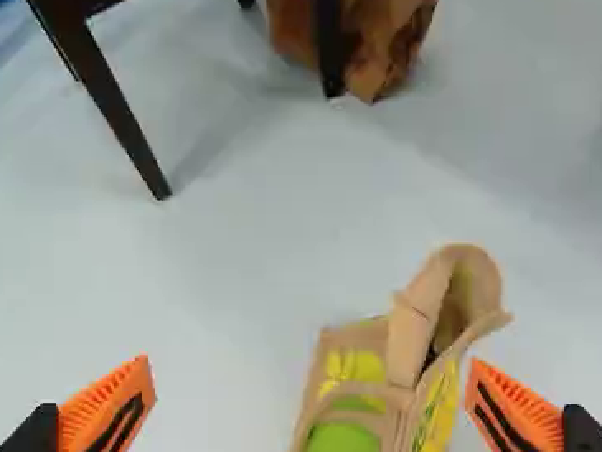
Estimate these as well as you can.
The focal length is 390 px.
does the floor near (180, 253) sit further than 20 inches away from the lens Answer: Yes.
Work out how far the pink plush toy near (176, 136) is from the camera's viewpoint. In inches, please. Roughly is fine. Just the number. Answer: Not in view.
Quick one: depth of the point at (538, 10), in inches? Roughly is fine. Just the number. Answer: 42
